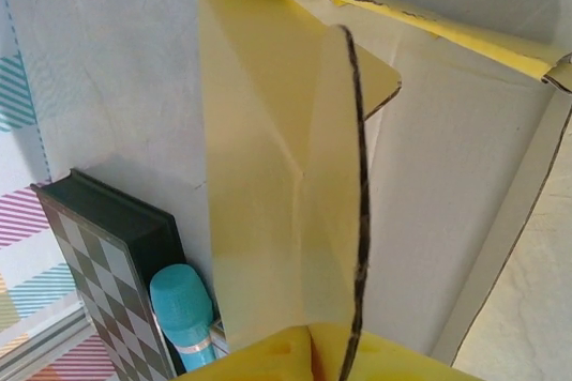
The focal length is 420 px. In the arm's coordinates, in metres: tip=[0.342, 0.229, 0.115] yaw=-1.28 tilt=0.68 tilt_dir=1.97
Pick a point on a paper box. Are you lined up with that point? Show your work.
Paper box: pixel (465, 139)
Spot straight below the gripper: (487, 173)
Gap right in the picture ≈ -0.010 m
Gap up in the picture ≈ 0.010 m
Picture right, in the arm's axes = (cos(yaw), sin(yaw)) = (cos(-1.28), sin(-1.28)) = (0.287, -0.958)
Picture up, in the arm's axes = (-sin(yaw), cos(yaw)) = (0.958, 0.287)
Move = gap right × picture right + gap up × picture up = -0.010 × (0.287, -0.958) + 0.010 × (0.958, 0.287) = (0.007, 0.012) m
Target = tip + move = (0.342, 0.229) + (0.007, 0.012) = (0.349, 0.241) m
Distance to move = √(0.007² + 0.012²) = 0.014 m
Lined up (within 0.02 m)? 0.014 < 0.02, so yes
